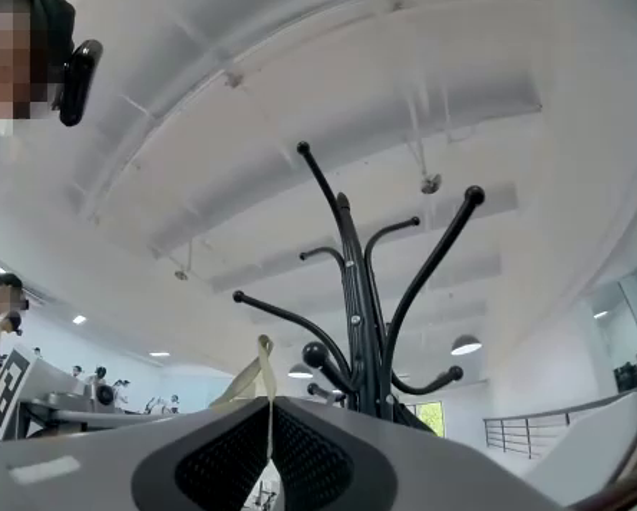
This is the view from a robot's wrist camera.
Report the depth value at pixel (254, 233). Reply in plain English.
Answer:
Approximately 10.1 ft.
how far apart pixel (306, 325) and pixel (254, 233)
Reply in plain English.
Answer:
I get 9.6 ft.
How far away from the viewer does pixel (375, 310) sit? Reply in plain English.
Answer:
It's about 1.0 ft away.
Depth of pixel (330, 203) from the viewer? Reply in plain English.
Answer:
About 1.3 ft from the camera.
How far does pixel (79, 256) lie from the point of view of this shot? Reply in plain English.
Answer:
Approximately 7.0 ft.
